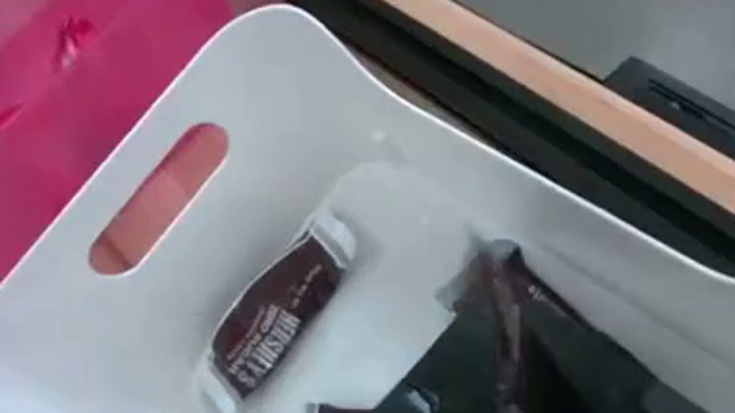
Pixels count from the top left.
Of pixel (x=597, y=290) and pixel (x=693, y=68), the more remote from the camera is pixel (x=693, y=68).
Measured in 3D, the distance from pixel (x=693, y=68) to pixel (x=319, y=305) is 43.7 inches.
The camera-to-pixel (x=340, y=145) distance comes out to 9.1 inches.
